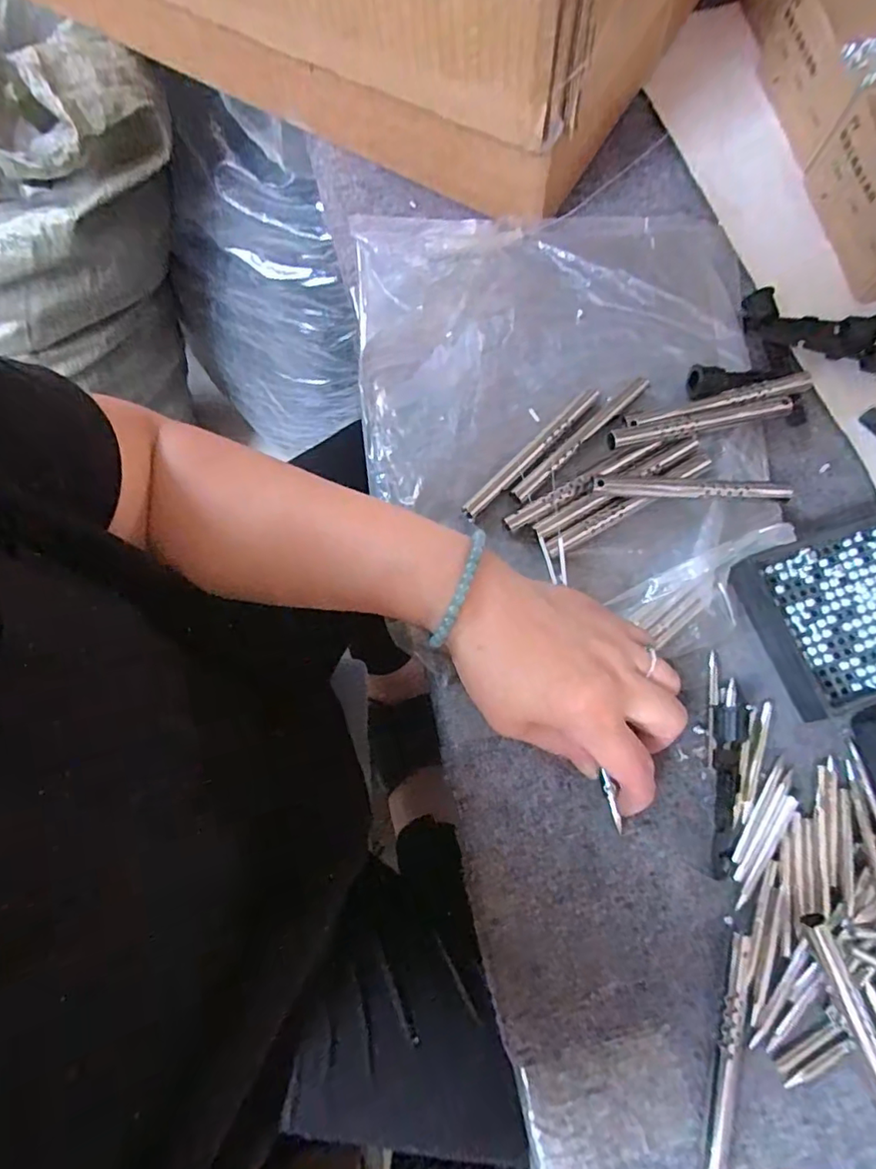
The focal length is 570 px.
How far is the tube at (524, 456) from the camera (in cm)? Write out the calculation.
Opposite edges: (466, 516), (598, 391)
Real span ≈ 10.8 cm
Apparent span = √((598 - 466)² + (516 - 391)²) = 182 px
Distance = focal length · real span / apparent span = 570 · 10.8 / 182 = 33.8 cm
